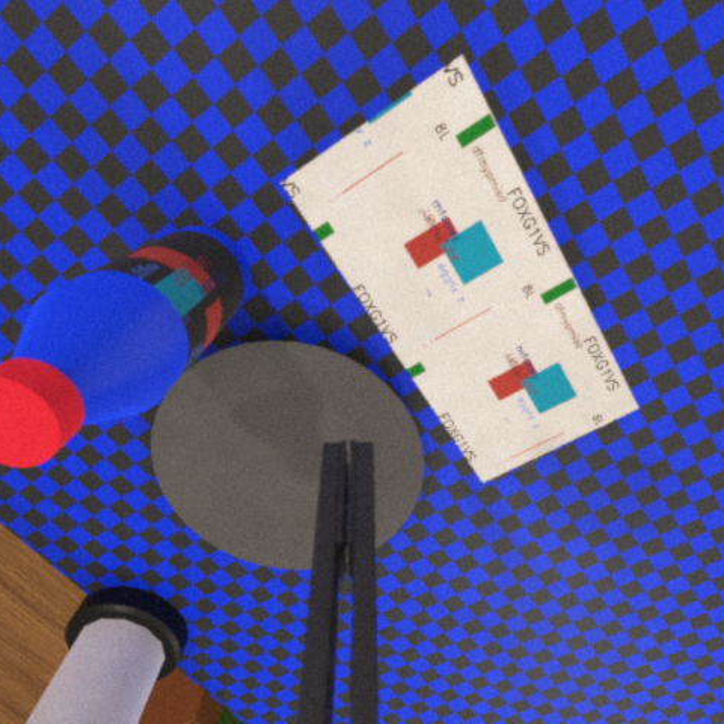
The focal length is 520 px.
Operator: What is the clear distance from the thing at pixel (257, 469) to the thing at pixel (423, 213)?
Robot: 0.021m
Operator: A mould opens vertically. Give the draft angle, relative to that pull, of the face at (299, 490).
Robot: 90 degrees
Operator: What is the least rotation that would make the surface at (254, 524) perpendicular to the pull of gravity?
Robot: 22 degrees
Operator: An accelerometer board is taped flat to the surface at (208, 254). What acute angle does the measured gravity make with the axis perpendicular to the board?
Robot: 90 degrees
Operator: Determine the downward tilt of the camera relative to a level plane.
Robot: 66 degrees
